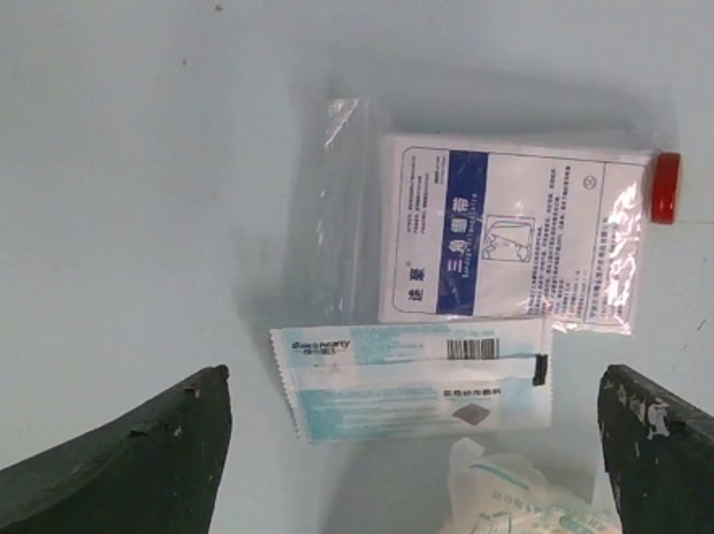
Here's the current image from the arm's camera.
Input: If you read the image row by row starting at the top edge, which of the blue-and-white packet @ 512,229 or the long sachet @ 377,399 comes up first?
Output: the blue-and-white packet
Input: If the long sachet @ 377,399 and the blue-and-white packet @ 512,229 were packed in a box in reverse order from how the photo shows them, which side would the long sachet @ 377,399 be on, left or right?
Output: right
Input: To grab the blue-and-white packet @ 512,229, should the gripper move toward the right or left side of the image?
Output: right
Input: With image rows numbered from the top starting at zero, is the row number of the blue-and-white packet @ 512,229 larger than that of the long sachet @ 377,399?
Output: no
